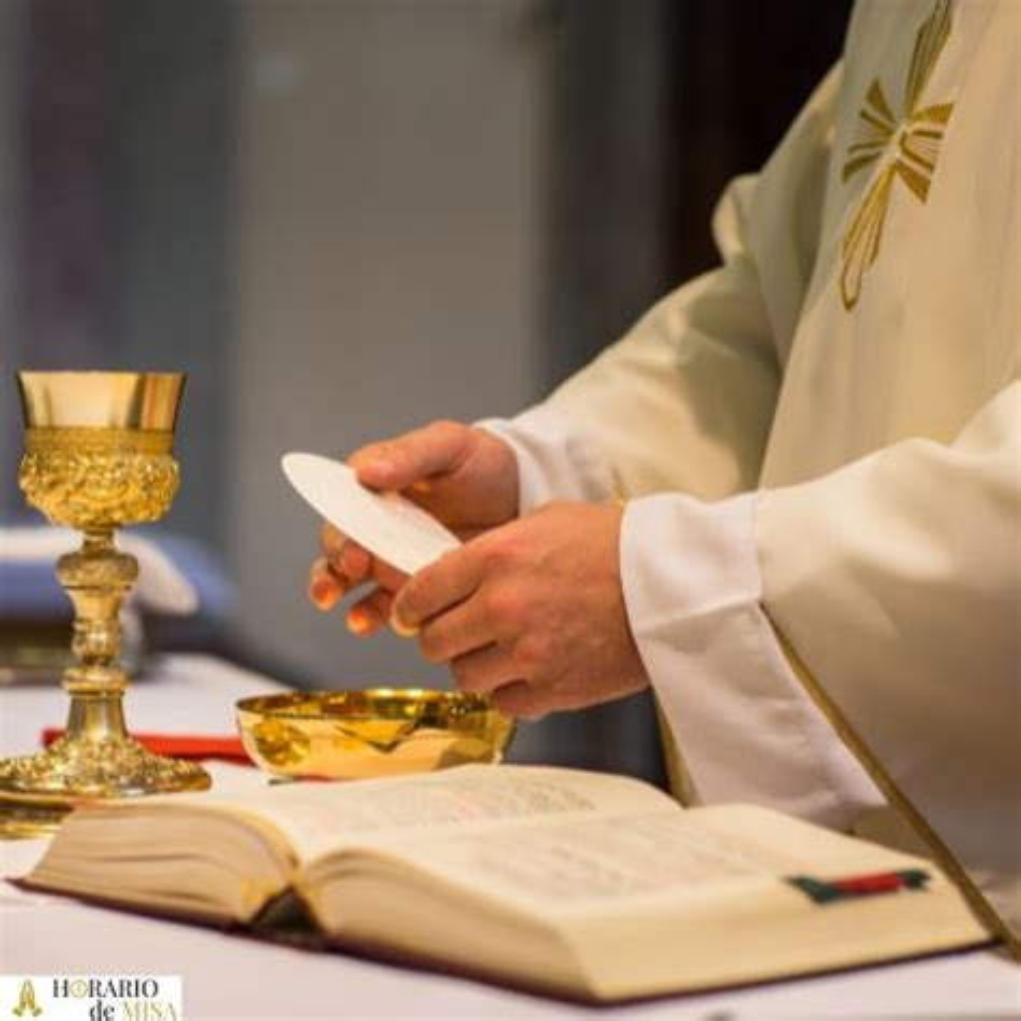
What depth would a depth sensor at the camera report for pixel <884, 651>?
Answer: roughly 1.67 m
What depth would a depth sensor at the camera report for the open book?
Answer: roughly 1.40 m
What depth would a depth sensor at the camera report for pixel <255, 826>?
Answer: roughly 1.47 m
What depth would a depth sensor at the camera report for pixel <104, 477>?
Answer: roughly 1.71 m
What depth would a depth sensor at the camera report for pixel <487, 578>?
Answer: roughly 1.75 m
If I drew a straight line from pixel <255, 826> to the open book located at <520, 877>, how long would it be?
Answer: roughly 0.13 m
Any idea how far pixel <104, 477> is from pixel <487, 578>?
Answer: roughly 0.19 m
